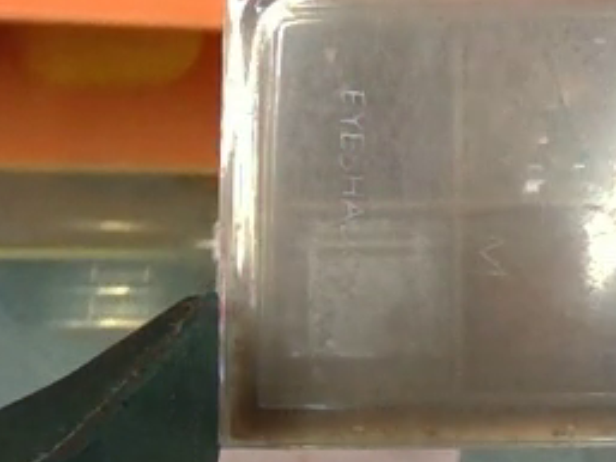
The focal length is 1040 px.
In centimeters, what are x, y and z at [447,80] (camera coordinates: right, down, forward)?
(2.0, -2.1, 14.4)

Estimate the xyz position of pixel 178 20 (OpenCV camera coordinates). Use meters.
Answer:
(-0.023, -0.039, 0.196)

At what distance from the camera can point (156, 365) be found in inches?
4.70

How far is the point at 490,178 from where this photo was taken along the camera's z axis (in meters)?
0.142

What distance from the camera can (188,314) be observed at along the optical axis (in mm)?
138

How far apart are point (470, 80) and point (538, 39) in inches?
0.44

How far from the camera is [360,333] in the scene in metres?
0.142

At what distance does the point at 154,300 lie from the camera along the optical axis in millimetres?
357

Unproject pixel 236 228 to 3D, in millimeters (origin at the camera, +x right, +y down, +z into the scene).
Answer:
(-9, 0, 147)

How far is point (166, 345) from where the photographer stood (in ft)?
0.415

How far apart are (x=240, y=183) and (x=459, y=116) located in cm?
3.2

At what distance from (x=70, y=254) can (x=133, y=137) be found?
76mm

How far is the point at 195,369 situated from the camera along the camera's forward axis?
12.9 centimetres

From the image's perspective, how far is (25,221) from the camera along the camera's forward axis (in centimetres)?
29.4

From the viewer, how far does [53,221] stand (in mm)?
295

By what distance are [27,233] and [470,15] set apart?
19.3 centimetres

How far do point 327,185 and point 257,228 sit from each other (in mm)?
11
